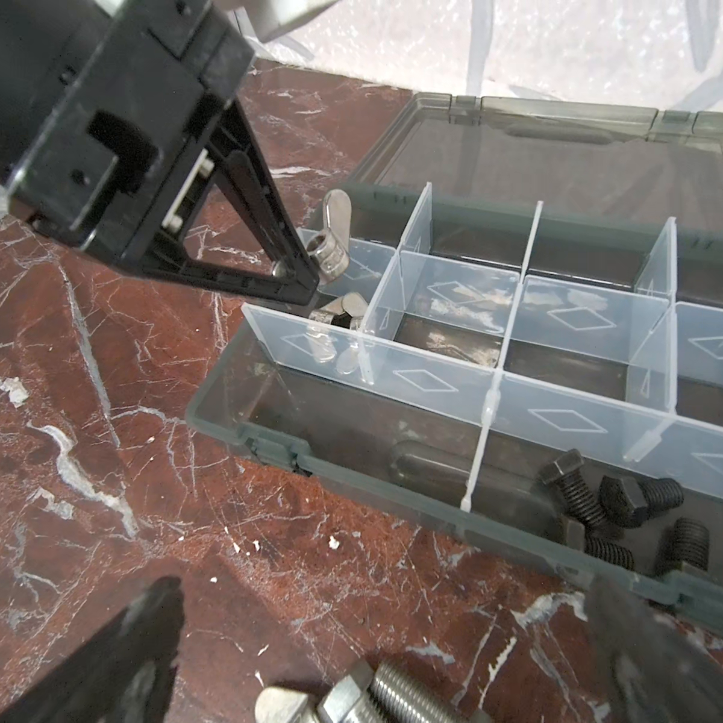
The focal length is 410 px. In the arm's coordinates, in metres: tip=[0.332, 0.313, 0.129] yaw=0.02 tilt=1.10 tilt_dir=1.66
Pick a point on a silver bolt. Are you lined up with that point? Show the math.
Silver bolt: pixel (404, 696)
Spot straight below the gripper: (407, 640)
Error right in the picture ≈ -0.001 m
Error up in the picture ≈ -0.019 m
Picture right, in the arm's axes = (cos(yaw), sin(yaw)) = (cos(0.02), sin(0.02)) = (1.000, 0.020)
Picture up, in the arm's axes = (-sin(yaw), cos(yaw)) = (-0.020, 1.000)
Move = error right × picture right + error up × picture up = -0.001 × (1.000, 0.020) + (-0.019) × (-0.020, 1.000) = (-0.001, -0.019) m
Goal = tip + move = (0.332, 0.313) + (-0.001, -0.019) = (0.331, 0.294) m
Distance to move = √((-0.001)² + (-0.019)²) = 0.019 m
Lined up (within 0.02 m)? 0.019 < 0.02, so yes
